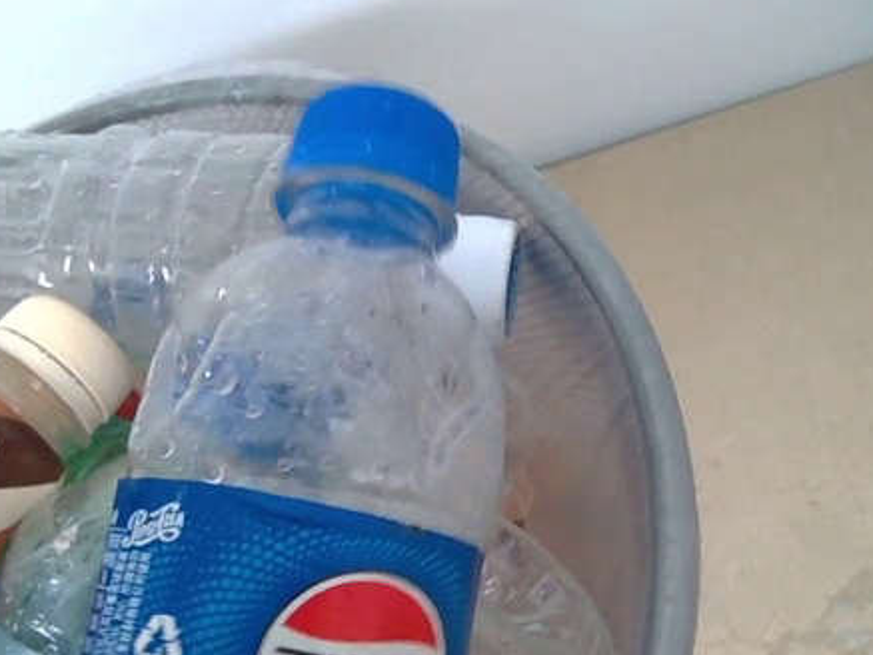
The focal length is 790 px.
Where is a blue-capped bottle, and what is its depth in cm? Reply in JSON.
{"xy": [306, 516], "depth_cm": 9.3}
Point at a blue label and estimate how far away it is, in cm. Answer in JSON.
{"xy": [280, 640], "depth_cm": 8.9}
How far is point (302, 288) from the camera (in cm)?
11.4
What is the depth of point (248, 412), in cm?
10.2
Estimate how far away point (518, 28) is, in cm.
45.7
